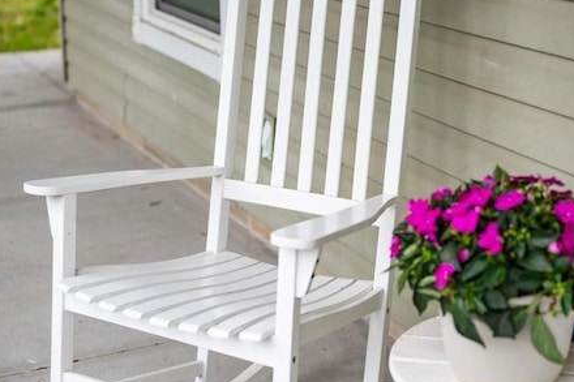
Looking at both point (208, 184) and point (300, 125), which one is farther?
point (208, 184)

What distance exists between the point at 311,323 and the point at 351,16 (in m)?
0.77

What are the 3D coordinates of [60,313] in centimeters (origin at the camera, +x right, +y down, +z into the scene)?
(-47, 26, 231)

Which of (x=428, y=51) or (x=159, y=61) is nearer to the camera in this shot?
(x=428, y=51)

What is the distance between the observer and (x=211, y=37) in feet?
13.5

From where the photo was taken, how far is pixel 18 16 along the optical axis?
30.2ft

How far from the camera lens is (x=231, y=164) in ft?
8.74

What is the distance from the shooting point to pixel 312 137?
2.57 m

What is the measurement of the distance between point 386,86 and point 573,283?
134 centimetres

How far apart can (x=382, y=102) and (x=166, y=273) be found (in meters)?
0.88

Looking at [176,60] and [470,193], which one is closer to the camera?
[470,193]

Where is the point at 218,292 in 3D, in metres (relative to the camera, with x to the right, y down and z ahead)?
(-0.14, 0.21, 2.28)

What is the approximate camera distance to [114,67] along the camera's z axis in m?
5.30

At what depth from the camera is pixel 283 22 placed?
3551 millimetres

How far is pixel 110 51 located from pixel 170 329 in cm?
343

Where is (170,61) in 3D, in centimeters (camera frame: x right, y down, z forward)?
(-49, -54, 458)

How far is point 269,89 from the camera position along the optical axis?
145 inches

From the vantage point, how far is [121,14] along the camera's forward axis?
5.08 metres

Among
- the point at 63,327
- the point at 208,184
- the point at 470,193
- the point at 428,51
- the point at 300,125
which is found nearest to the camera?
the point at 470,193

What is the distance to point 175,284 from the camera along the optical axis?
7.60 feet

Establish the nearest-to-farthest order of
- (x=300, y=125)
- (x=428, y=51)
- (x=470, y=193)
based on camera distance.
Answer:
1. (x=470, y=193)
2. (x=428, y=51)
3. (x=300, y=125)

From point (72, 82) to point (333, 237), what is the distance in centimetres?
434

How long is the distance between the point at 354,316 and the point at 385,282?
0.14 meters
